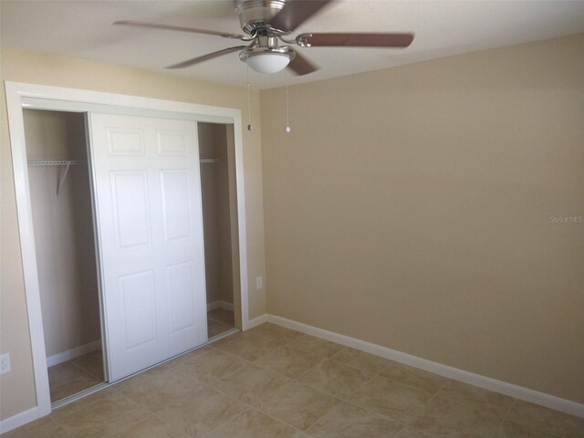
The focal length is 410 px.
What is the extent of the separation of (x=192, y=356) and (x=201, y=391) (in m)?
0.58

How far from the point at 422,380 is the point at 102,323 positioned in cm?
243

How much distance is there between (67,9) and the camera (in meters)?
1.86

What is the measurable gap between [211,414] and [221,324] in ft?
5.04

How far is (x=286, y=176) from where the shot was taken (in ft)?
12.9

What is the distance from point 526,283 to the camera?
8.83ft

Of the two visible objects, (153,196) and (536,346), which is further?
(153,196)

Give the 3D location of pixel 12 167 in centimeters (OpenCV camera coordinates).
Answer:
(-170, -31, 248)

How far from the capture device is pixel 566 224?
2.53 m

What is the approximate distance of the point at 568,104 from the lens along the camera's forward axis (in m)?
2.45

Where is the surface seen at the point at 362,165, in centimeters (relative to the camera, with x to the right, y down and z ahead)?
(59, -44, 339)

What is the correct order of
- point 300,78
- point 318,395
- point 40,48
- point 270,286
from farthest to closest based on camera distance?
point 270,286 → point 300,78 → point 318,395 → point 40,48

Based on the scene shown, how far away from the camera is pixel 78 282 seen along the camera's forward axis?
3.59 m

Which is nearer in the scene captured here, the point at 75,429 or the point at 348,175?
the point at 75,429

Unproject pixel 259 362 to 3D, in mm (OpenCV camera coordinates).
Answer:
(-271, 1203, 3410)

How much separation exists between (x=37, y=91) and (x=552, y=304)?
139 inches

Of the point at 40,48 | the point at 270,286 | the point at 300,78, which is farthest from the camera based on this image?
the point at 270,286

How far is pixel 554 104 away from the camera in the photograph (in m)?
2.49

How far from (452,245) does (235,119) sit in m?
2.19

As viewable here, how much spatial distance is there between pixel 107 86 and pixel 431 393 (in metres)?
3.16

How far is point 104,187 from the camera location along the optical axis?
9.75 ft

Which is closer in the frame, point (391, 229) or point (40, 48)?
point (40, 48)

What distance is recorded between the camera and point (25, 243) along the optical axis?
2561mm
